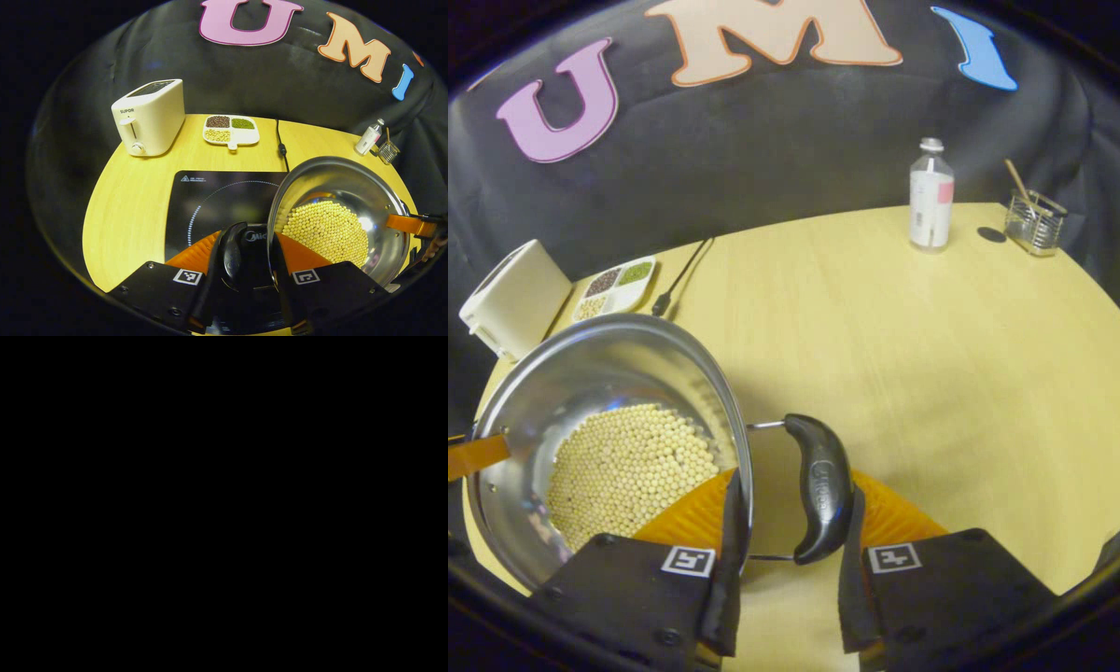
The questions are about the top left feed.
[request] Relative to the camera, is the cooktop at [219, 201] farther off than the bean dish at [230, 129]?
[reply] No.
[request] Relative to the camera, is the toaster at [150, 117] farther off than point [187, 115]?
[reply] No.
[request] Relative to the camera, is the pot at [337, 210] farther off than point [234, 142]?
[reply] No.
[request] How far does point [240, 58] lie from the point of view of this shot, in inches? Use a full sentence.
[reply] The camera sees point [240, 58] at a depth of 13 inches.
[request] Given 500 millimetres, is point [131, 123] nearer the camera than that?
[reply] Yes.
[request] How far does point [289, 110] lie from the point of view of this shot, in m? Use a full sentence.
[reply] Looking through the camera, point [289, 110] is about 0.48 metres away.
